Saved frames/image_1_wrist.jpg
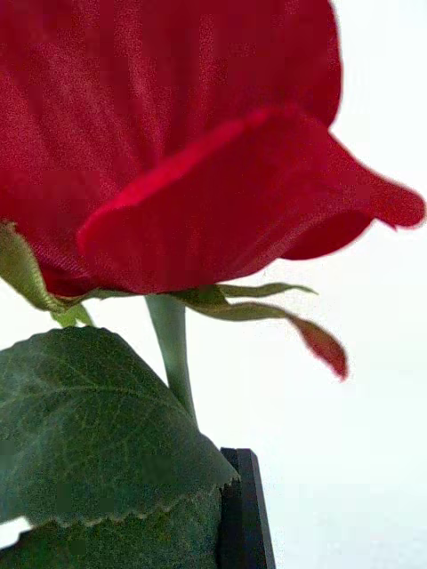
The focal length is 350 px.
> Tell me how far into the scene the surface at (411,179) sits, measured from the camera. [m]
0.200 m
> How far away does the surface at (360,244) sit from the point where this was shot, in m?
0.200 m
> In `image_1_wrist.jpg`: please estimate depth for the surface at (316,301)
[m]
0.200 m
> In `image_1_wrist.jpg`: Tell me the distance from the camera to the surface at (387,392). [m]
0.201 m
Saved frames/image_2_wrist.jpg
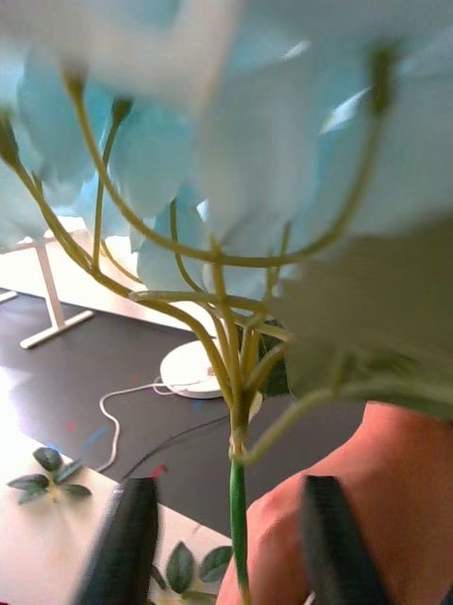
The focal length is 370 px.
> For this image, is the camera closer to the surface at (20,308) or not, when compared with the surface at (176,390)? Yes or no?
no
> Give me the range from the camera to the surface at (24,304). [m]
3.346 m
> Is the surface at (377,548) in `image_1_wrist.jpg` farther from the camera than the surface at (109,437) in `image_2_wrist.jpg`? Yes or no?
no
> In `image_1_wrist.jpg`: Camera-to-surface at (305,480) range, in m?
0.204 m
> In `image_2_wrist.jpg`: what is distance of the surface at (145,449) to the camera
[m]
1.604 m
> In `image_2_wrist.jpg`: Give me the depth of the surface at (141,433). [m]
1.700 m
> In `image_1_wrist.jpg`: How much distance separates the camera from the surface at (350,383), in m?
0.201 m
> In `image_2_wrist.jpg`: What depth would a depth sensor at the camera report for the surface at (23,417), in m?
1.864 m
